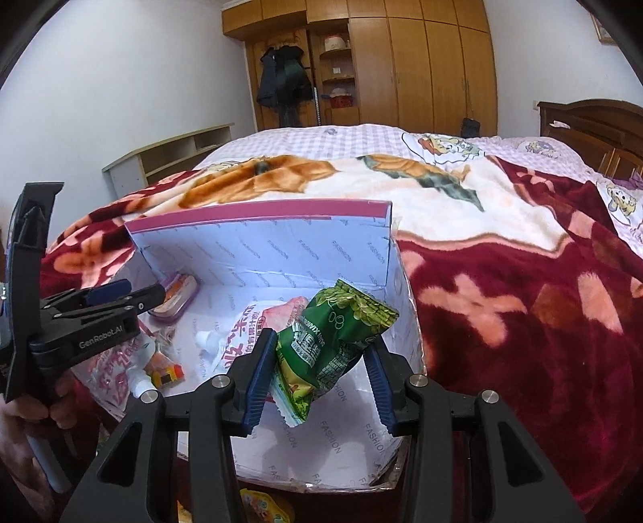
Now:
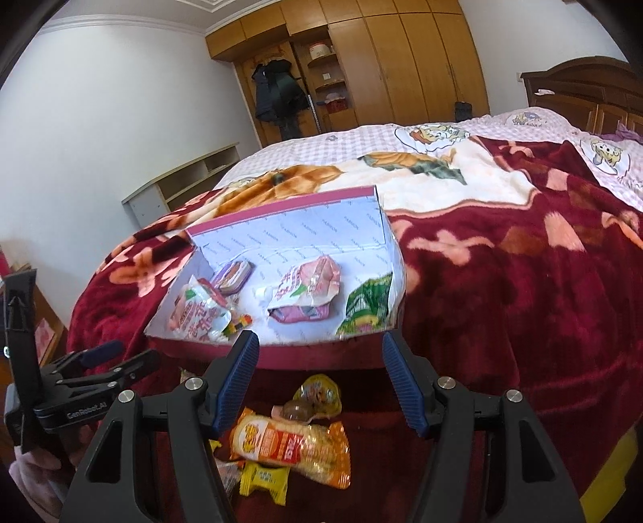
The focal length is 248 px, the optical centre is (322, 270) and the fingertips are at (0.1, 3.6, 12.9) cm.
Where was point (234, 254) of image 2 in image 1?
[179, 264]
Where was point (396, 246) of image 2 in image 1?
[411, 305]
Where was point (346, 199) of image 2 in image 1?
[341, 216]
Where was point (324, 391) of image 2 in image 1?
[271, 515]
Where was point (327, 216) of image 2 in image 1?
[307, 236]
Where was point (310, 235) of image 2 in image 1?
[279, 259]
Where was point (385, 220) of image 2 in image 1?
[394, 256]
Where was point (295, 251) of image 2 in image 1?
[257, 275]
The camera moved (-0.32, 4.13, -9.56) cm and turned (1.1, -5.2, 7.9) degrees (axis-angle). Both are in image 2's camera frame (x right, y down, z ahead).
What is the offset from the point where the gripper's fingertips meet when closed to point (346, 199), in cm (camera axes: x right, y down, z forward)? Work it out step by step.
In image 1: (341, 216)
Lens distortion: too large to triangulate
Depth by eye ≈ 26.3 cm
Right of the camera ≈ 2.7 cm
Down from the camera ≈ -7.8 cm
From the fingertips = (right, down, depth) − fingertips = (2.7, -7.8, 26.3) − (0.1, 3.6, 12.9) = (2.6, -11.4, 13.4) cm
Between the fingers? no
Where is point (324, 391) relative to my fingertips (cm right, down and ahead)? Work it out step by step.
In image 1: (271, 515)
Lens distortion: too large to triangulate
Depth by eye ≈ 17.7 cm
Right of the camera ≈ 0.2 cm
Down from the camera ≈ 9.5 cm
From the fingertips = (right, down, depth) − fingertips = (0.2, 9.5, 17.7) − (0.1, 3.6, 12.9) = (0.1, 5.9, 4.8) cm
Between the fingers? no
